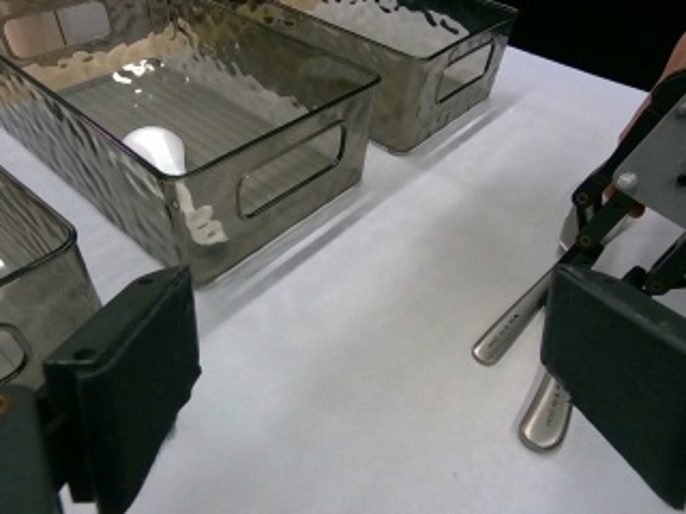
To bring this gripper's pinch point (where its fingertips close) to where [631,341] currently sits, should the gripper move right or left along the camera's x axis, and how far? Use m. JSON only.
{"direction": "right", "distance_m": 0.037}

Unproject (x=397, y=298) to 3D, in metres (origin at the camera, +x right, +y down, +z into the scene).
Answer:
(0.030, 0.023, 0.261)

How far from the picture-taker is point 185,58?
0.401m

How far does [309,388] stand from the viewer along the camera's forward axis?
0.218m

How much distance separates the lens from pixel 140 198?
229 mm

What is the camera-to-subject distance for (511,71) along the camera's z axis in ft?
1.579

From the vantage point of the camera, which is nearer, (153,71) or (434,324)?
(434,324)

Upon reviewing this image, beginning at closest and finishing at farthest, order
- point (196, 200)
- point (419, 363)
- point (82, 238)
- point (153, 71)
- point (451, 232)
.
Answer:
point (196, 200), point (419, 363), point (82, 238), point (451, 232), point (153, 71)

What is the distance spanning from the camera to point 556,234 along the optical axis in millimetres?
312

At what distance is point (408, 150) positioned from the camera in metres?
0.361

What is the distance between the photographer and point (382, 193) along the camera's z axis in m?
0.326

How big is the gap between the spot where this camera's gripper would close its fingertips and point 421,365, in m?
0.131

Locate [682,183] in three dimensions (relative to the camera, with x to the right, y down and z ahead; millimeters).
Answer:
(107, -23, 147)

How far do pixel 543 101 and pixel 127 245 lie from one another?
0.387 m

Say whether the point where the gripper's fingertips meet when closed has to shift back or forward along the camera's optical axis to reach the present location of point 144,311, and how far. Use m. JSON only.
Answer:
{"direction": "back", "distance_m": 0.038}

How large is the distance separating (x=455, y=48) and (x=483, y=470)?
271mm

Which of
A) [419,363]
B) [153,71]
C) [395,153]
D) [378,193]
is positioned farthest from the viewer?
[153,71]

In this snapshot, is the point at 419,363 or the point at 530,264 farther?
the point at 530,264

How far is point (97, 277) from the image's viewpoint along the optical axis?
0.825 ft

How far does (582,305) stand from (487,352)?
0.538 ft

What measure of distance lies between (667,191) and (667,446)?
11.2 cm

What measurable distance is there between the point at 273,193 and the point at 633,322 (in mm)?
261

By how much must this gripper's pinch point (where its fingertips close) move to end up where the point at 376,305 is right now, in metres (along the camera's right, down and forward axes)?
(0.011, 0.019, 0.143)

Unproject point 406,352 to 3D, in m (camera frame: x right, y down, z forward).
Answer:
(0.032, 0.048, 0.237)

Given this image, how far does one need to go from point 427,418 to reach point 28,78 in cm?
27.3

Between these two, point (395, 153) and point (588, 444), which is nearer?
point (588, 444)

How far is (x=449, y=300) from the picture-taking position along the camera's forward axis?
263mm
